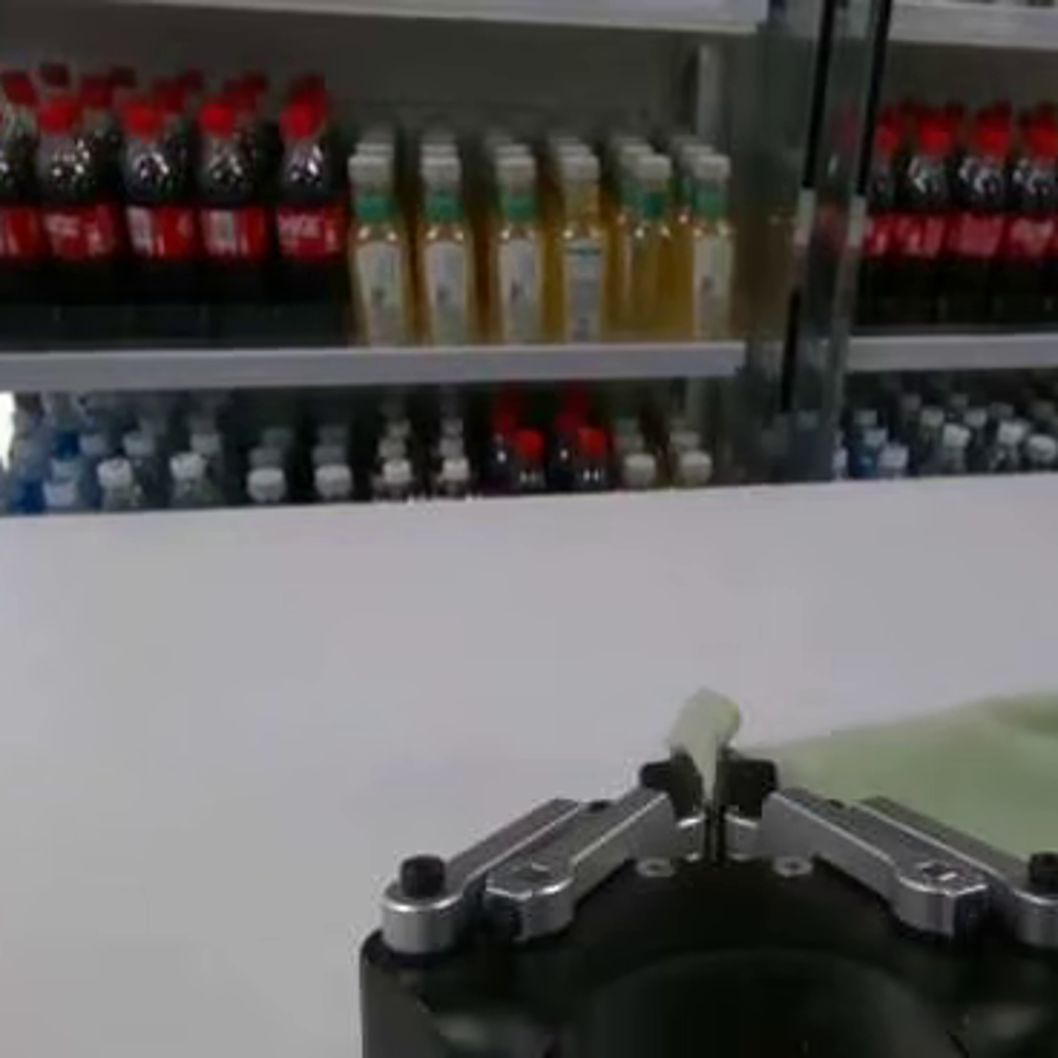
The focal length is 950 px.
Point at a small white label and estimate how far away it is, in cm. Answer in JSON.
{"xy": [447, 254], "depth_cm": 99.7}
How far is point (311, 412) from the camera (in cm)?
123.0
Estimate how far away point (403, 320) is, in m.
1.015
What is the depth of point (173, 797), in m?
0.342
